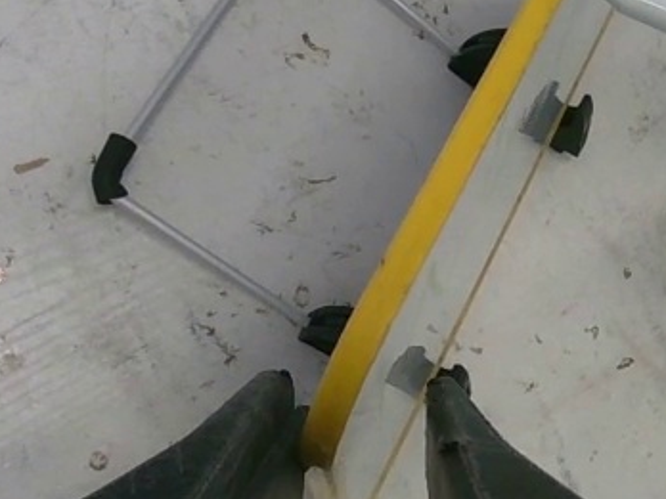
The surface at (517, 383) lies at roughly 36.8 centimeters from the camera.
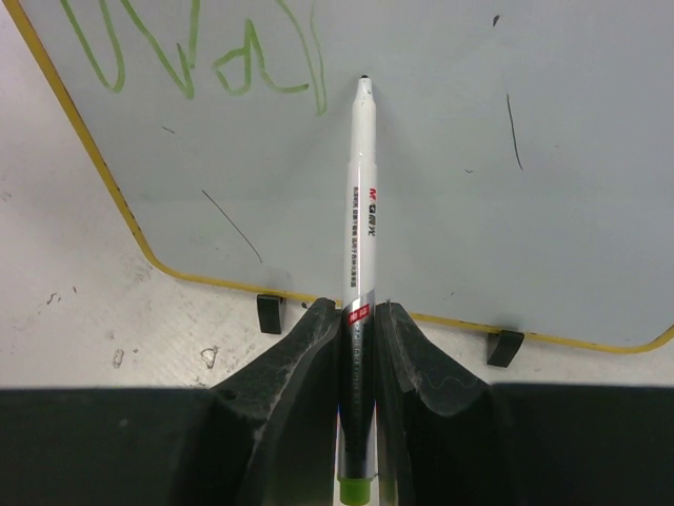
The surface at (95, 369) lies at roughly 30.3 centimeters from the camera.
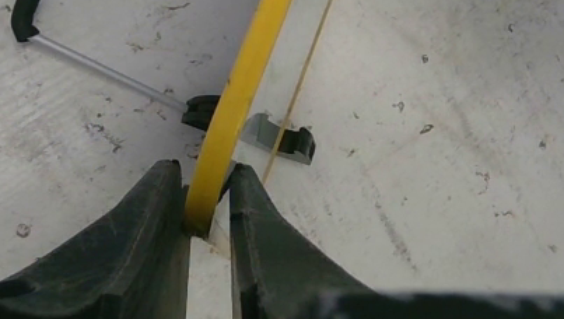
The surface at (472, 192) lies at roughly 40.3 centimeters from the camera.
